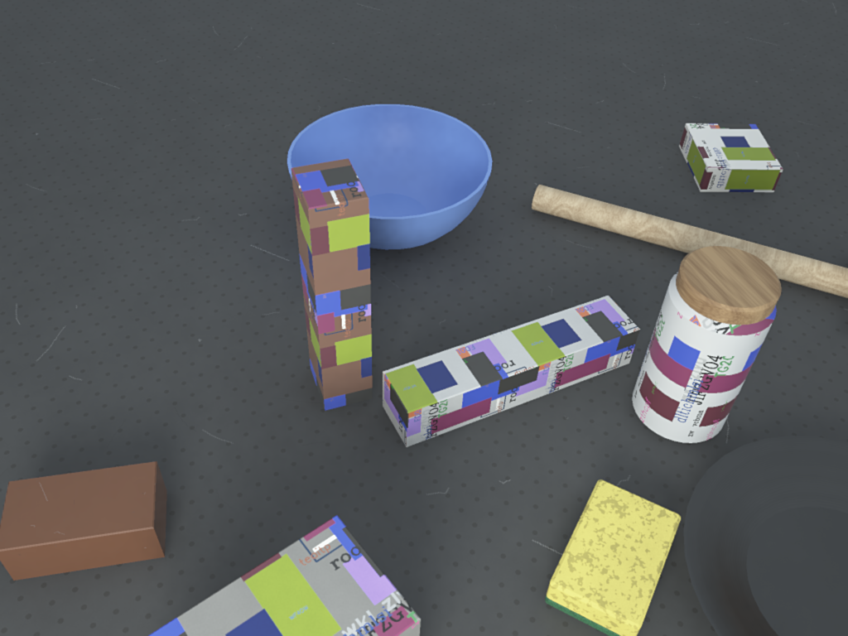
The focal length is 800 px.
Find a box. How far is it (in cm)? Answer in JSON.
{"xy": [335, 278], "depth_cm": 51.9}
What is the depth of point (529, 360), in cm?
59.6
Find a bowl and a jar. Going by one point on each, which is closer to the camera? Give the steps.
Bowl: at (402, 167), depth ~ 80.9 cm
Jar: at (705, 342), depth ~ 52.1 cm
Comparison: 52.1 < 80.9
Closer: jar
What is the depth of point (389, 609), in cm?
39.5
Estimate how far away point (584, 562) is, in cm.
49.7
